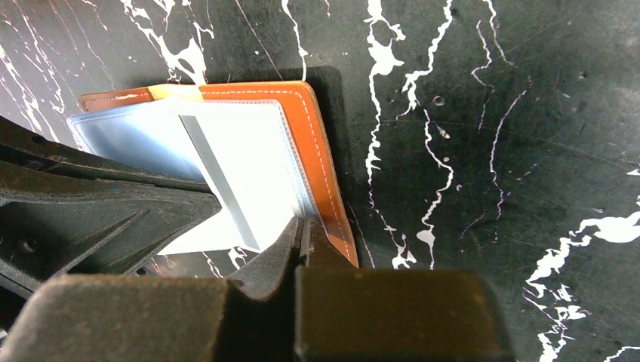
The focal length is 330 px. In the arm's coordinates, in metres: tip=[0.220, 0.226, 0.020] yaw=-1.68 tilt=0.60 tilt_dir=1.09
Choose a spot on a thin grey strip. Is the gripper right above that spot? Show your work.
Thin grey strip: at (189, 121)
Going straight down, the gripper lands at: (314, 211)
Offset right in the picture ≈ -0.058 m
Offset up in the picture ≈ 0.037 m
Picture right, in the arm's axes = (cos(yaw), sin(yaw)) = (cos(-1.68), sin(-1.68)) = (-0.109, -0.994)
Picture up, in the arm's axes = (-sin(yaw), cos(yaw)) = (0.994, -0.109)
Move = offset right · picture right + offset up · picture up = -0.058 · (-0.109, -0.994) + 0.037 · (0.994, -0.109) = (0.043, 0.054) m
Goal = tip + move = (0.220, 0.226) + (0.043, 0.054) = (0.263, 0.280) m
Length of the move = √(0.043² + 0.054²) = 0.069 m
Lined up (within 0.02 m)? 0.069 ≥ 0.02, so no
